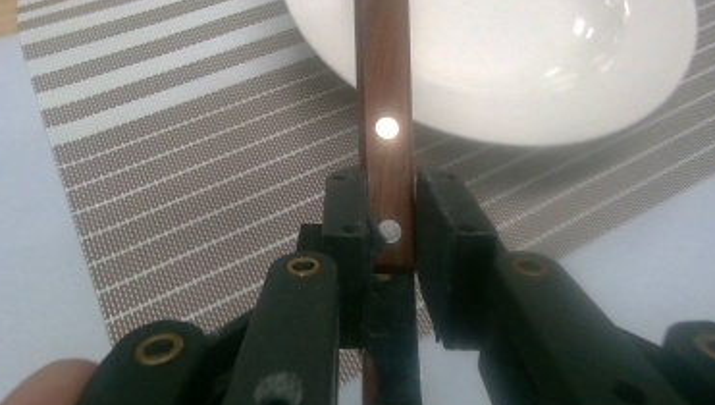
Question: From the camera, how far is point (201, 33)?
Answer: ~22.4cm

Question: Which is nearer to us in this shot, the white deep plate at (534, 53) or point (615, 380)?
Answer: point (615, 380)

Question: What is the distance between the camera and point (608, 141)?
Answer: ~21.9cm

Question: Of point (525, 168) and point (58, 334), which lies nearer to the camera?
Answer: point (58, 334)

